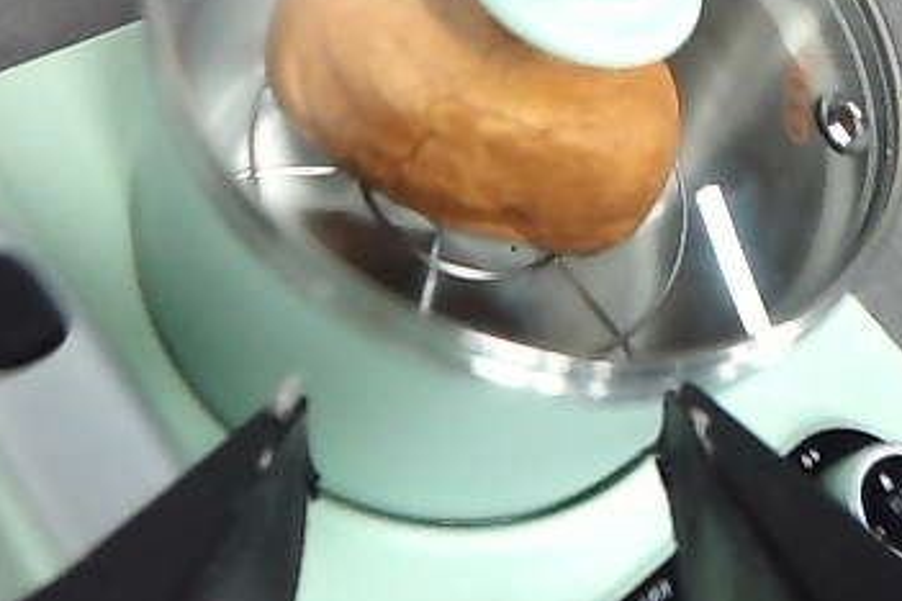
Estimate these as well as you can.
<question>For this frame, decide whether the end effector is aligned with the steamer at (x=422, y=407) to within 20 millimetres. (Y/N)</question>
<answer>N</answer>
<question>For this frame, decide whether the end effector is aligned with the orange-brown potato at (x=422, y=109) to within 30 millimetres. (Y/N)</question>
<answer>Y</answer>
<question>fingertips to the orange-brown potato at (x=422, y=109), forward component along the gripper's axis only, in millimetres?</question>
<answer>115 millimetres</answer>
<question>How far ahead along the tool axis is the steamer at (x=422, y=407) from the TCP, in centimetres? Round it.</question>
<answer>7 centimetres</answer>
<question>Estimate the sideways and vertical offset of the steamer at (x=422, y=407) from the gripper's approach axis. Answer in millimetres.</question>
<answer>left 13 millimetres; down 44 millimetres</answer>
